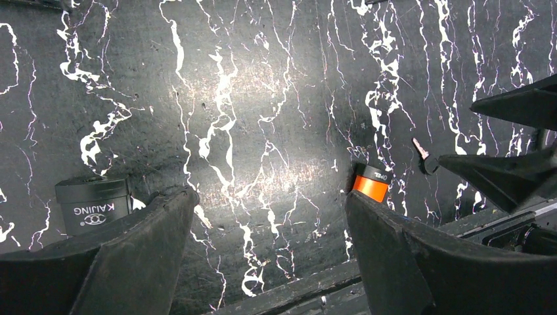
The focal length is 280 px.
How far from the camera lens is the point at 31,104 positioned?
248 mm

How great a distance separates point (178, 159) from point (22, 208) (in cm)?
14.2

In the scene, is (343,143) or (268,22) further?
(343,143)

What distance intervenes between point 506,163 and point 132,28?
14.01 inches

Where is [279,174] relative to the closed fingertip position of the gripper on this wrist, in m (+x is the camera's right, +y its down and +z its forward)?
(0.010, -0.001, 0.181)

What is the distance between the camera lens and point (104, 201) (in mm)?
250

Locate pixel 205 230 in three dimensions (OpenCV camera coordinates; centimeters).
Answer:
(-7.4, 7.6, 30.9)

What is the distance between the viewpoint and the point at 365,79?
1.170ft

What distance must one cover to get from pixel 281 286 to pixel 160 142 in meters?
0.221

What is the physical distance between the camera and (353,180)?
36.5 centimetres

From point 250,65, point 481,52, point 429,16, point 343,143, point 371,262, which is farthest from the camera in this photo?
point 481,52

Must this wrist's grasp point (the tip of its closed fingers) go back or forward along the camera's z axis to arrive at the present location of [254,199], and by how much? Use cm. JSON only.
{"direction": "forward", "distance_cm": 17.5}

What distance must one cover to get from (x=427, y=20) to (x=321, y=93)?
192 millimetres

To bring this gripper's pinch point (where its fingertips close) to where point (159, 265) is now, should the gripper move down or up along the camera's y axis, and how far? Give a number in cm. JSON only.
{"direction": "down", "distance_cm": 2.1}

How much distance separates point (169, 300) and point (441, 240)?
103 mm

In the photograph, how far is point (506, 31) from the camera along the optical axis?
0.430m

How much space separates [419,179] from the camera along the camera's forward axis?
402 mm

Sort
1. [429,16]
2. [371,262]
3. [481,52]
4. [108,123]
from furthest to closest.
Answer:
[481,52] > [429,16] > [108,123] > [371,262]

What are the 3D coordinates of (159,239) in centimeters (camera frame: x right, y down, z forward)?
(-4.2, 2.9, 10.4)

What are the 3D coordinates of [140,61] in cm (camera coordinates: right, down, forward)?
(-12.8, -9.6, 27.2)

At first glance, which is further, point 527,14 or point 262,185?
point 527,14

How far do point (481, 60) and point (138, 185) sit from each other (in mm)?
497

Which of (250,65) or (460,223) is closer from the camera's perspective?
(250,65)

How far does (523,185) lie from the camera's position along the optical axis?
0.238m

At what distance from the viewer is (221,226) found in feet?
1.033

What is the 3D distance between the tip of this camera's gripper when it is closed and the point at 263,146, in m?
0.175

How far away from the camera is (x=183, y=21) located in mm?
281
